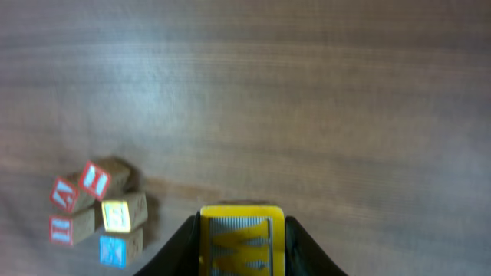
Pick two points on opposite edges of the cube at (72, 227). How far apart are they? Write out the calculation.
Actual span ≈ 3.2 cm
Opposite edges: (70, 214), (75, 244)
Span in pixels = √((75 − 70)² + (244 − 214)²) = 30 px
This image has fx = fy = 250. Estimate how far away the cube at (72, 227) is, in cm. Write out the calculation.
Depth = focal length × actual span / span in pixels = 250 × 3.2 / 30 = 26.7 cm
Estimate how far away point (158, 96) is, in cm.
25.0
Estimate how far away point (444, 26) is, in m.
0.196
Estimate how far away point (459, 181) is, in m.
0.205
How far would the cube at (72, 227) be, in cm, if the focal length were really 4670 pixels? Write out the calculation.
Depth = focal length × actual span / span in pixels = 4670 × 3.2 / 30 = 498.1 cm
